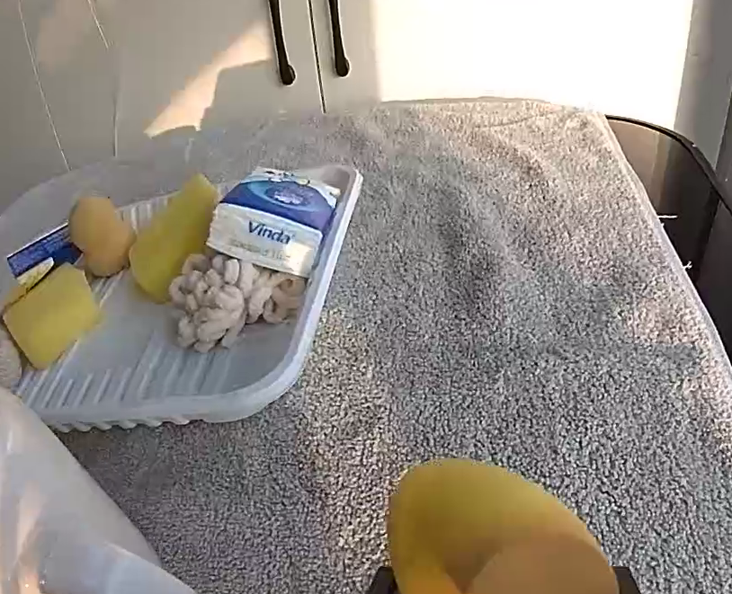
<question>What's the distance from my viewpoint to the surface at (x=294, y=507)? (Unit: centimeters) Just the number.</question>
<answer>18.8</answer>
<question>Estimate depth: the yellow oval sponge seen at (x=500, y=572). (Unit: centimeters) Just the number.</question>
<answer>8.2</answer>
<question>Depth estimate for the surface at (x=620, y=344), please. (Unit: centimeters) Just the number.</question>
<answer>22.3</answer>
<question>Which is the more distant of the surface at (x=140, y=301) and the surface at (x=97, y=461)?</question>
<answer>surface at (x=140, y=301)</answer>
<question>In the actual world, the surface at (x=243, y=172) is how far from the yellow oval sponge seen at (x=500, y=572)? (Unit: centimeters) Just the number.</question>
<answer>41.5</answer>
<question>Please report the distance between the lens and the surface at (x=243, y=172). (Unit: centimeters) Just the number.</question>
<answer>44.8</answer>
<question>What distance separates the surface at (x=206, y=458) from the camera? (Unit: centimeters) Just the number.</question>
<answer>21.5</answer>
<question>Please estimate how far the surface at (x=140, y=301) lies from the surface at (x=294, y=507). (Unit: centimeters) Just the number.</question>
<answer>19.0</answer>
